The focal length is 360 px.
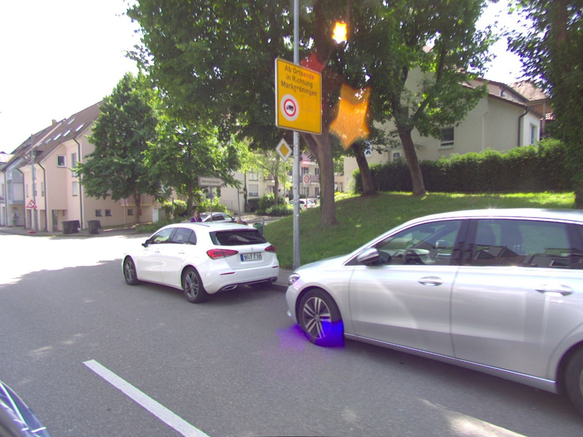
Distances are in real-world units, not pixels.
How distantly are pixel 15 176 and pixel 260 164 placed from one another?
3436 centimetres

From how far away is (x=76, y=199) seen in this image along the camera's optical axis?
118 ft

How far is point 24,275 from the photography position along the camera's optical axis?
1035cm

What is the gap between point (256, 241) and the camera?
680cm

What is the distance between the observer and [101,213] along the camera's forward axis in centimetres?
3599

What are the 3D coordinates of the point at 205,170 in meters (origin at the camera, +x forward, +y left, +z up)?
(29.98, 7.02, 3.79)

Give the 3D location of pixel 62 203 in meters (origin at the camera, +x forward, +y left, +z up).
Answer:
(37.52, 23.41, 1.46)

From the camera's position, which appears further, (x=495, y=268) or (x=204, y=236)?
(x=204, y=236)

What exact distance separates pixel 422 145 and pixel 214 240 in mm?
20122

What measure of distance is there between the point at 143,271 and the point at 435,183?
1613 cm

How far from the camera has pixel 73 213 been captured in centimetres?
3657

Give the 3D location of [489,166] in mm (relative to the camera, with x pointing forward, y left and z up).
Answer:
(16955, -9343, 2383)

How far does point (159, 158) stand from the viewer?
2952 centimetres

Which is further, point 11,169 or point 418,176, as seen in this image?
point 11,169

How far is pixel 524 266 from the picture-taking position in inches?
108

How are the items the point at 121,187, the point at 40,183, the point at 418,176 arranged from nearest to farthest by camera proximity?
the point at 418,176
the point at 121,187
the point at 40,183

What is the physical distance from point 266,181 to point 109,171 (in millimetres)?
18790

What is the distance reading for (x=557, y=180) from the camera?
48.6 ft

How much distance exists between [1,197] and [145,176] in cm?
3527

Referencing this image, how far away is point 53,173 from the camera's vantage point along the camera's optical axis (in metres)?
36.9

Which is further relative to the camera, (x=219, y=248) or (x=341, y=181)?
(x=341, y=181)

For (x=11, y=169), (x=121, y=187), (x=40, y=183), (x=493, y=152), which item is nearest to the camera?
(x=493, y=152)

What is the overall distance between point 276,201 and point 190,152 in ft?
35.4
